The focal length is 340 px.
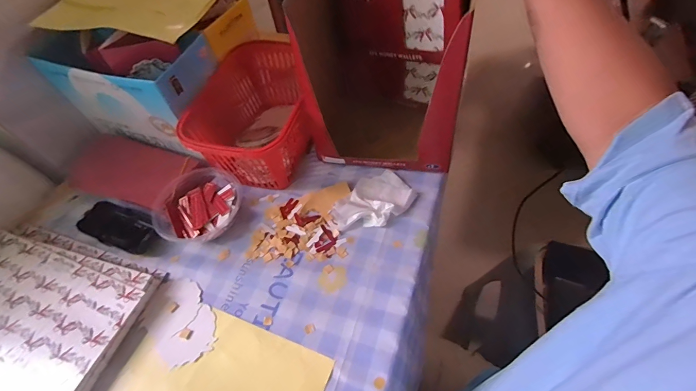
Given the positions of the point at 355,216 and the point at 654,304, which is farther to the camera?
the point at 355,216

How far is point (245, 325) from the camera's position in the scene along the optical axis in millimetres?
406

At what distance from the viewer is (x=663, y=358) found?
0.649 feet

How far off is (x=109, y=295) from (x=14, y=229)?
0.212 m

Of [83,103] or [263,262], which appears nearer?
[263,262]

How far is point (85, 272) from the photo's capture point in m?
0.437

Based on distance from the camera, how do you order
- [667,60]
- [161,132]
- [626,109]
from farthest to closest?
[667,60] → [161,132] → [626,109]

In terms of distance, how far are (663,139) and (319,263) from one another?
36.2cm

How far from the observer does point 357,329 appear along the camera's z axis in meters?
0.392

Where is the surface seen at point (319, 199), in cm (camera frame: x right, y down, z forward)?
(-4.1, 0.7, 49.8)

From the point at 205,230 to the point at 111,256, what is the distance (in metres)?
0.129

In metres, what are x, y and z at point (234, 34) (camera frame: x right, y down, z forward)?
(-0.171, -0.243, 0.523)

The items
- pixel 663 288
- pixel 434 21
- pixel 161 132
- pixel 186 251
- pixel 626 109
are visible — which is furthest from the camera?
pixel 161 132

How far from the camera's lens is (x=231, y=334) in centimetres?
40.2

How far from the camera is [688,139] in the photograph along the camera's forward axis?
0.818 feet

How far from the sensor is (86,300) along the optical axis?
41.7cm

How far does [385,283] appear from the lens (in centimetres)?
41.9

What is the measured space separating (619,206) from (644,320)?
9.3 cm

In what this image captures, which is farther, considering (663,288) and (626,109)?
(626,109)

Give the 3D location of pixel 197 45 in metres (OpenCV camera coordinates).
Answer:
(-0.202, -0.203, 0.470)

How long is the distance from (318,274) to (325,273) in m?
0.011

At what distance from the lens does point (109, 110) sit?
52.2cm

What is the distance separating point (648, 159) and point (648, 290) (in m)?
0.102
